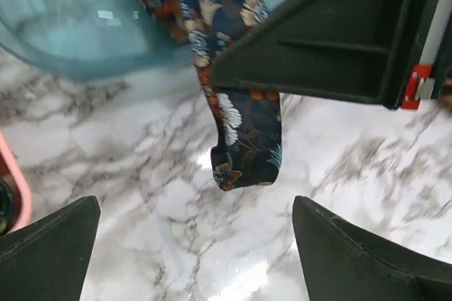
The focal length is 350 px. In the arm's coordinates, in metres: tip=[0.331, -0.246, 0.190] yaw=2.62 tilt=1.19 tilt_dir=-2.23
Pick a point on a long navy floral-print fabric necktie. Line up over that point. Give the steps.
Long navy floral-print fabric necktie: at (207, 4)
Where the gripper would land: (136, 238)
Gap right in the image ≈ 0.003 m
Gap up in the image ≈ 0.097 m
Image right, in the arm's axes = (cos(yaw), sin(yaw)) = (cos(2.62), sin(2.62)) = (-0.867, 0.498)
Image up, in the arm's axes = (-sin(yaw), cos(yaw)) = (-0.498, -0.867)
Move = gap right · image right + gap up · image up = 0.003 · (-0.867, 0.498) + 0.097 · (-0.498, -0.867) = (-0.051, -0.083) m
Target = tip + move = (0.331, -0.246) + (-0.051, -0.083) = (0.280, -0.329) m
Length of the move = √((-0.051)² + (-0.083)²) = 0.097 m
Lined up before the move (within 0.02 m)? 0.097 ≥ 0.02, so no
